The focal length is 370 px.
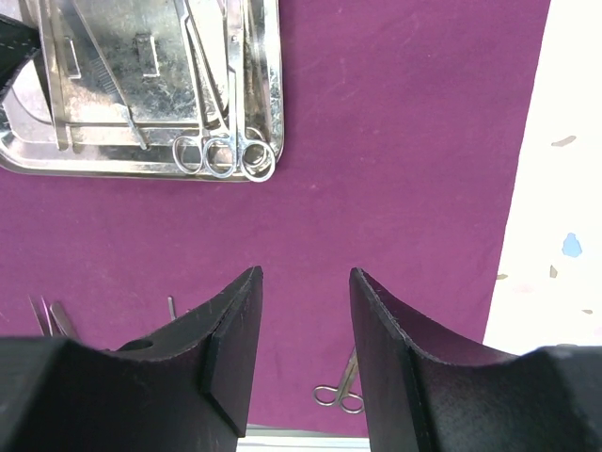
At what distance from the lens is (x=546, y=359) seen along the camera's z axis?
0.108 feet

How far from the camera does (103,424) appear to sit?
0.134 feet

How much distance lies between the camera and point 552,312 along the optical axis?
0.286 meters

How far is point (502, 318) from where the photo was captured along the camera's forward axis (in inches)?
11.67

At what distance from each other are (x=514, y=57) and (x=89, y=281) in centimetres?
38.2

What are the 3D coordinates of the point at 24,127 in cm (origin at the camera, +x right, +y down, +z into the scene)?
(-22.1, -8.1, 28.4)

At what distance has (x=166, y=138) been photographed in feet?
0.885

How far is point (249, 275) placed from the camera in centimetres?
13.1

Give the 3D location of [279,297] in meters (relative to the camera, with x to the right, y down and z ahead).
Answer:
(-0.025, 0.056, 0.318)

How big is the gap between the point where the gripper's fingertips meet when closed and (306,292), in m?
0.166

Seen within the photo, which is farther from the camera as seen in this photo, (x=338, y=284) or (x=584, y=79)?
(x=338, y=284)

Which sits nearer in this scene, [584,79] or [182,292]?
[584,79]

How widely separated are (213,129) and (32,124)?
0.486 feet

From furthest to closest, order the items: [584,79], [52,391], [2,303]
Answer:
[2,303] > [584,79] > [52,391]

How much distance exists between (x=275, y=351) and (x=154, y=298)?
4.83 inches

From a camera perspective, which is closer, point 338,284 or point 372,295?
point 372,295

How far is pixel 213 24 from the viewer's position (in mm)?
230

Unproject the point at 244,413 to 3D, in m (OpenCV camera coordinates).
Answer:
(-0.019, 0.053, 0.106)

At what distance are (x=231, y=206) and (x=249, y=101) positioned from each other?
81mm

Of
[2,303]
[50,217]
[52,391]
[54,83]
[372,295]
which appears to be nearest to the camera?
[52,391]

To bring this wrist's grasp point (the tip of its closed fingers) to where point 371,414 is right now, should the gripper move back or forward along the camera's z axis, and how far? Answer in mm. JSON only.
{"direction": "back", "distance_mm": 51}

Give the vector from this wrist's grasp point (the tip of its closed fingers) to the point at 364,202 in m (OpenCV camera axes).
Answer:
(0.042, -0.039, 0.118)

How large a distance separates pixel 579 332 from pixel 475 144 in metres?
0.182

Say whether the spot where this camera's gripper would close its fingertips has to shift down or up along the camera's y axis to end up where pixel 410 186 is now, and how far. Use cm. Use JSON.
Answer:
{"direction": "up", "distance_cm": 4.9}

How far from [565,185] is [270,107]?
203mm

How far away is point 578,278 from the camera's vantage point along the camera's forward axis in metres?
0.271

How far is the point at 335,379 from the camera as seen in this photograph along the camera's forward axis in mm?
353
